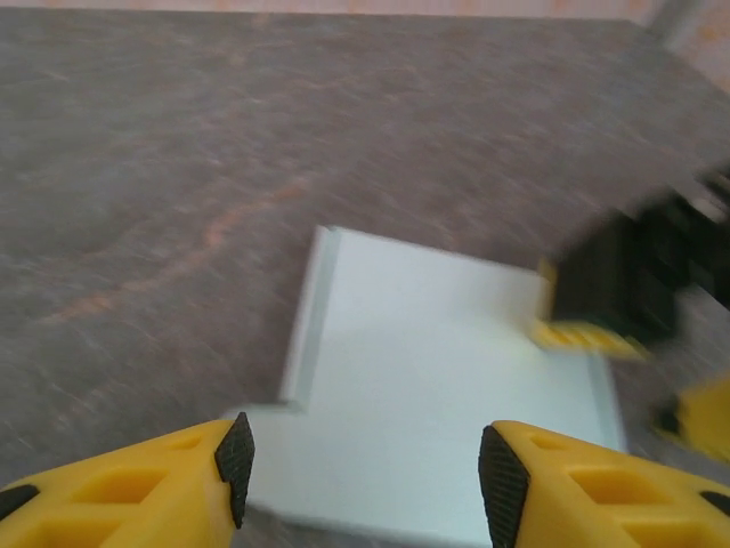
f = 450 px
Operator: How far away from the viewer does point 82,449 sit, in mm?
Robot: about 195 mm
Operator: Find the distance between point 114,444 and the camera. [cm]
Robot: about 19.9 cm
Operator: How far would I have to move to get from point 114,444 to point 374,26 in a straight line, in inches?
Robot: about 18.2 in
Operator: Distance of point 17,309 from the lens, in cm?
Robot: about 22.5 cm
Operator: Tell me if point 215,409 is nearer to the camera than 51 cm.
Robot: yes
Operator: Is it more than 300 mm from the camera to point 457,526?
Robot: no
